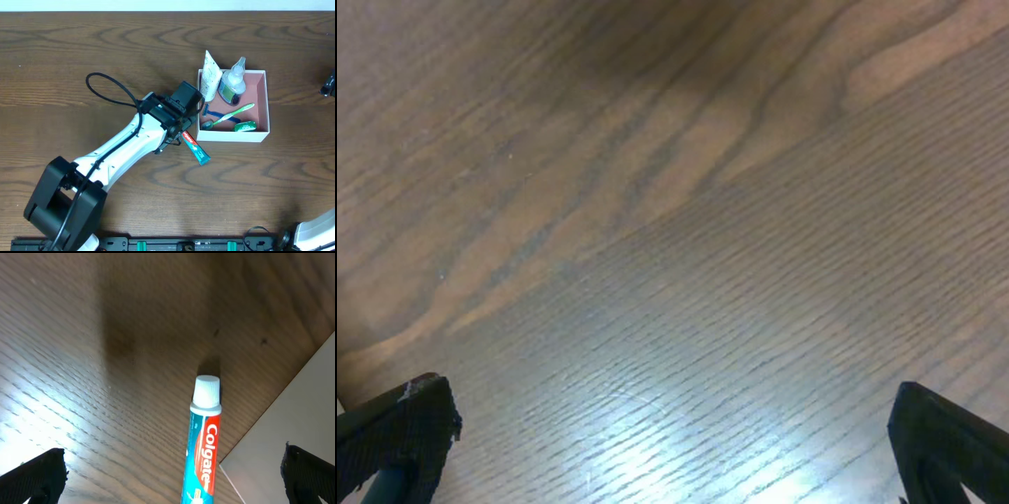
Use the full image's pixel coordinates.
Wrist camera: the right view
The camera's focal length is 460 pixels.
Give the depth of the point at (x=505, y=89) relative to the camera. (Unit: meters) 0.213 m.
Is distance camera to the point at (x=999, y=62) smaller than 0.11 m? No.
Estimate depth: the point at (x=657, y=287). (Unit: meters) 0.220 m.
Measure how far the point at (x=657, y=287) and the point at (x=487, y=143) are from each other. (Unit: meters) 0.107 m.
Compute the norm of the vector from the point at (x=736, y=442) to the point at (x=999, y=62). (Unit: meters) 0.216 m.
